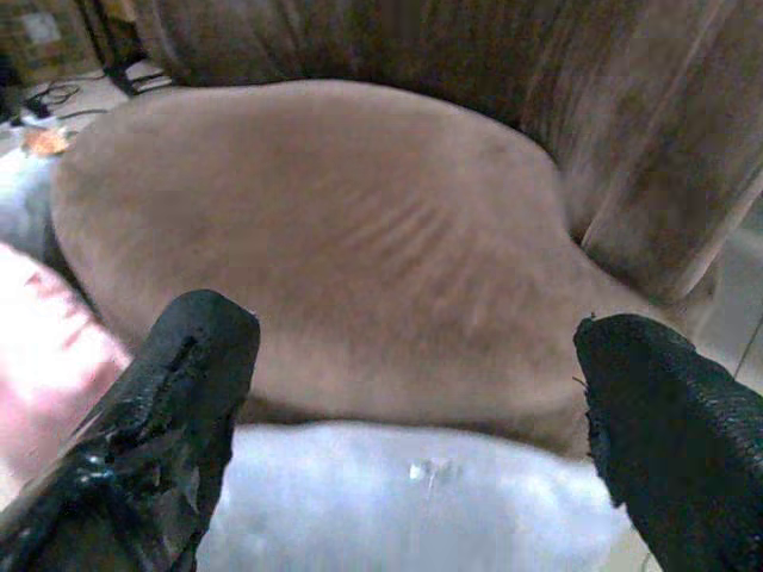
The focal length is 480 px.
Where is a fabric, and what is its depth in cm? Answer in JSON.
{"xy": [385, 223], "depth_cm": 40.9}
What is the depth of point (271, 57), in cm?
72.7
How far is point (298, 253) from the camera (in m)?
0.388
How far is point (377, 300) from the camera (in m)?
0.359
